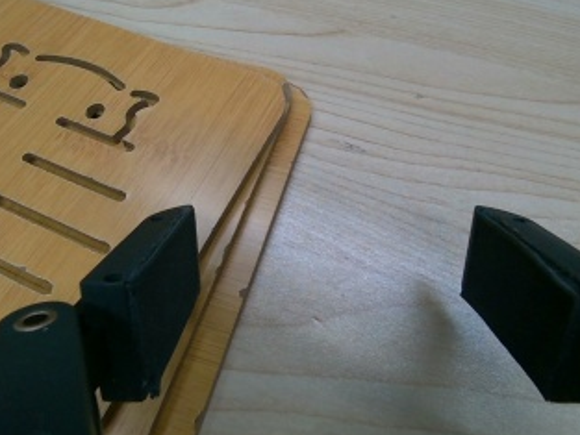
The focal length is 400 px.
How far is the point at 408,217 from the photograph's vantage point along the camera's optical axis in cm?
12.3

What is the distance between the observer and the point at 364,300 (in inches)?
4.40

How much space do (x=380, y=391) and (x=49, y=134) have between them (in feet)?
0.410

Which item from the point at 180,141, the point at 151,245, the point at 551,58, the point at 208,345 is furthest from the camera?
the point at 551,58

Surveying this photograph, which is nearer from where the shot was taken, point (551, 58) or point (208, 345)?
point (208, 345)

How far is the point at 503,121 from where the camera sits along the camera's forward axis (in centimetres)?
13.9

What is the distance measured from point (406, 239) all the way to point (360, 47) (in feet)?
0.268

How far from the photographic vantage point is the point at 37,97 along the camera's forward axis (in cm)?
13.5

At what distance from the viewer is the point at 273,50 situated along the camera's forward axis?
0.509 feet

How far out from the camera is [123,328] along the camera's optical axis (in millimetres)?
65

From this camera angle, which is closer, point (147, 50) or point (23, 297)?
point (23, 297)

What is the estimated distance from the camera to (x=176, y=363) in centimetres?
10.2

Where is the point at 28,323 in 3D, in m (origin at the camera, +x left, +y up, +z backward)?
(0.040, -0.016, -0.062)

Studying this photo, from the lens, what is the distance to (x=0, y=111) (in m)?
0.133

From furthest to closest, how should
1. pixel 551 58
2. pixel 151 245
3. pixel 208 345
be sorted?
pixel 551 58
pixel 208 345
pixel 151 245

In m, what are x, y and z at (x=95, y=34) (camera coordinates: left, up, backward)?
(0.070, 0.067, -0.147)

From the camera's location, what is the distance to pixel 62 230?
0.383ft

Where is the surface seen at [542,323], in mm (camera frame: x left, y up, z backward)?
(-44, -18, -69)

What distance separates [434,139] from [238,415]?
0.341 feet

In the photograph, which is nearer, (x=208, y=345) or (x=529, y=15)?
(x=208, y=345)

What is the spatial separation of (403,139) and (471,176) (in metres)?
0.025

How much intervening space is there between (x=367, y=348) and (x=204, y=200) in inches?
2.44

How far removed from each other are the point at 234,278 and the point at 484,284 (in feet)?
0.208
